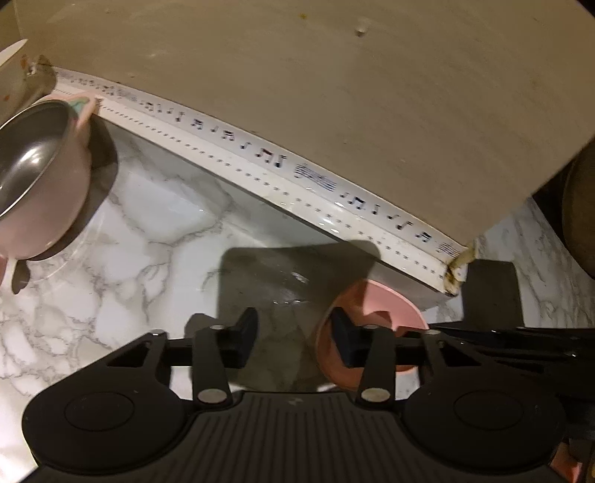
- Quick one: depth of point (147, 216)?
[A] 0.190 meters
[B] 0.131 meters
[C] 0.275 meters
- A
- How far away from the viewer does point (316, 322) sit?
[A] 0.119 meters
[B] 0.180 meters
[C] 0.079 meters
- B
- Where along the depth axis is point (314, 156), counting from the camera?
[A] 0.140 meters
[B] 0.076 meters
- A
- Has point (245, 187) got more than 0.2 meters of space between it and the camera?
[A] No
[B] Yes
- A
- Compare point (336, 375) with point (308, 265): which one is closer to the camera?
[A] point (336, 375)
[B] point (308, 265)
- A
